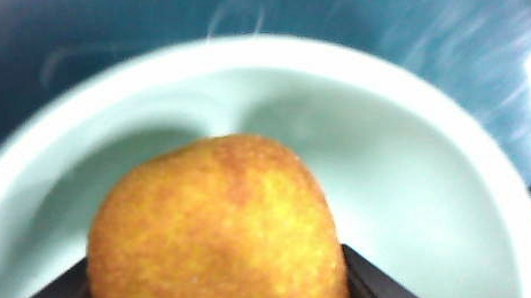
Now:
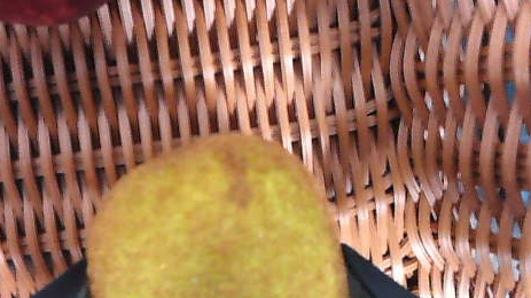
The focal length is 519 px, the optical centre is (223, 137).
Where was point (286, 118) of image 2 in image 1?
out of view
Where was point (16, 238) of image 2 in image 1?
out of view
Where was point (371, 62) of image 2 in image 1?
out of view
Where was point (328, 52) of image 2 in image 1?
out of view
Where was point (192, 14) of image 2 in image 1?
out of view
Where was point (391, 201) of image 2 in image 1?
out of view
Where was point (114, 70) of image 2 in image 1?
out of view
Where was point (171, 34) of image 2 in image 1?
out of view
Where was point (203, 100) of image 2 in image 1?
out of view
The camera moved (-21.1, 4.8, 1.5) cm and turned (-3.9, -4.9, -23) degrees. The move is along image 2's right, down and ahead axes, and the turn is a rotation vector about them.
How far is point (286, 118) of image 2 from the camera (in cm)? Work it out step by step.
In image 1: out of view, so can't triangulate
Depth by eye: about 14.0 cm
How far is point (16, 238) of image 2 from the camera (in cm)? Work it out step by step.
In image 1: out of view, so can't triangulate
Depth by eye: about 14.6 cm
